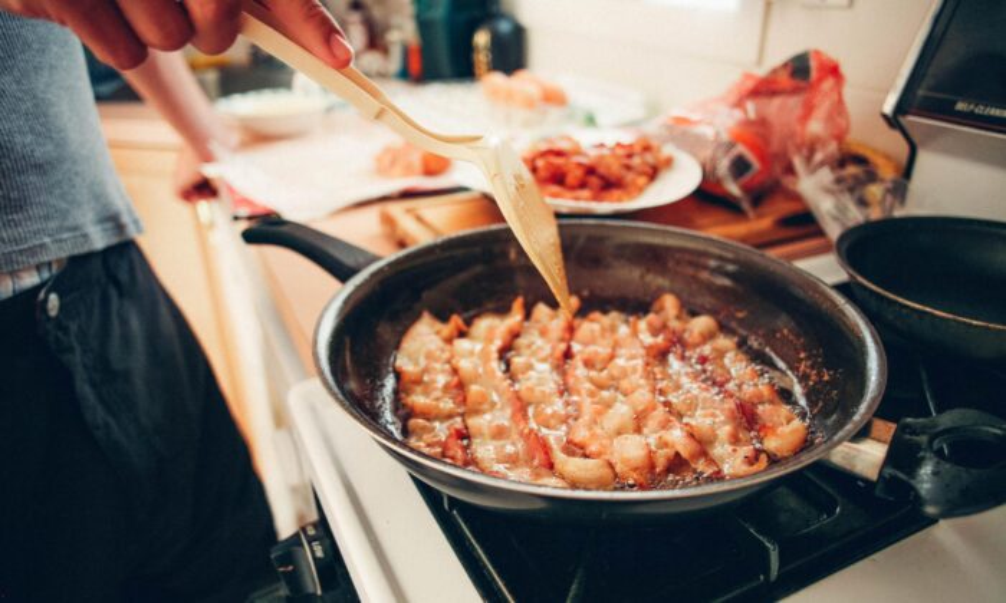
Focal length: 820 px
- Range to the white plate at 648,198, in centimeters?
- about 70.0 cm
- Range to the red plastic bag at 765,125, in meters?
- about 0.754 m
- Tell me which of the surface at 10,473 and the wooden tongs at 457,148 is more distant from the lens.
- the surface at 10,473
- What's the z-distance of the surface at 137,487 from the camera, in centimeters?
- about 67.7 cm
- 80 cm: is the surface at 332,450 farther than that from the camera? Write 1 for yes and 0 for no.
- 0
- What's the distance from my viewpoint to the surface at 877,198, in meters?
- about 0.672 m
